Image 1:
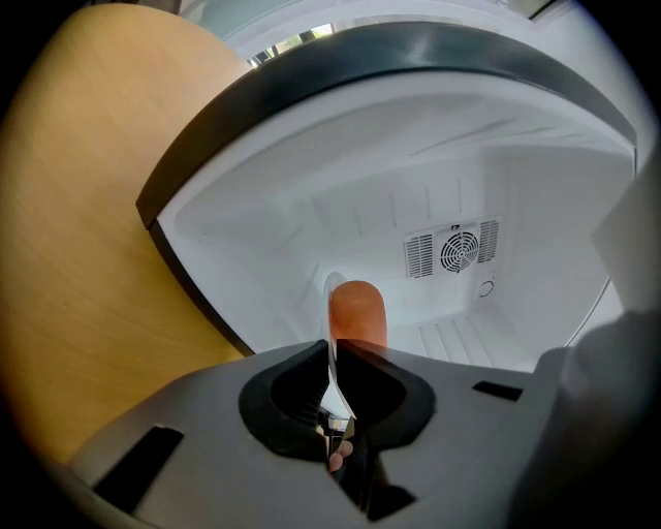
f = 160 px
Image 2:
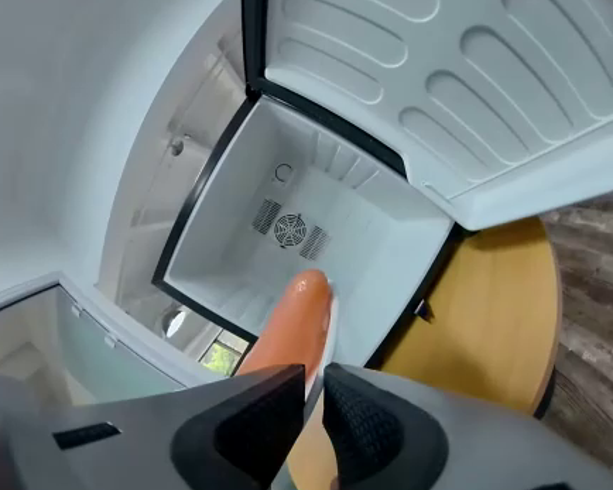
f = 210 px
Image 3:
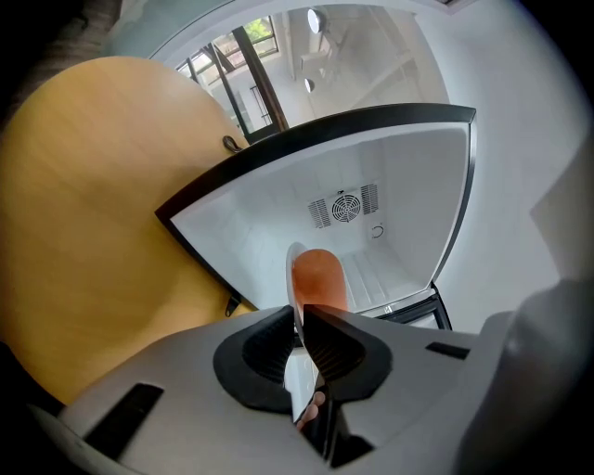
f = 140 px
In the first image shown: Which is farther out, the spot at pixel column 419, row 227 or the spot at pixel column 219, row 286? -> Probably the spot at pixel column 419, row 227.
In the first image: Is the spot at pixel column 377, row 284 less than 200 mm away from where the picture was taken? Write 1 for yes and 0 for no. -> 0
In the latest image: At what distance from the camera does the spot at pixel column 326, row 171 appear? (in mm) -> Approximately 304 mm.
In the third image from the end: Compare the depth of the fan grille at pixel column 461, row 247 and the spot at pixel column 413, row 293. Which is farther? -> The spot at pixel column 413, row 293 is further.
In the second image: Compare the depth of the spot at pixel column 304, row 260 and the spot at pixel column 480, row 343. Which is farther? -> It would be the spot at pixel column 304, row 260.
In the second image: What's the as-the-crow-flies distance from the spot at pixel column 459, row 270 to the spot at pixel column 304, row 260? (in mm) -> roughly 355 mm
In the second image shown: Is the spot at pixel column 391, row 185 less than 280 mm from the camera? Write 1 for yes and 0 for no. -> 0
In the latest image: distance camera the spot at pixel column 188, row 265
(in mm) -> Roughly 199 mm from the viewpoint.
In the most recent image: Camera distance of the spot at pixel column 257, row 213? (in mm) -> Around 360 mm.
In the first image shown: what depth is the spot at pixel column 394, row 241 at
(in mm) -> Approximately 250 mm.
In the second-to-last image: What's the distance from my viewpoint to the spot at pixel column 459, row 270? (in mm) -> Roughly 325 mm.
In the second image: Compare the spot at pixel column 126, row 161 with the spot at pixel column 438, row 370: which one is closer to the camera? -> The spot at pixel column 438, row 370 is in front.
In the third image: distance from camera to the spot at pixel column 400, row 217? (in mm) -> Close to 317 mm.
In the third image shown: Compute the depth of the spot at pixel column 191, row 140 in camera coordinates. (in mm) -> I'd estimate 250 mm.
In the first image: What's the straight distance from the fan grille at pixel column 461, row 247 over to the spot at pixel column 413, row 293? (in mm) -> 129 mm
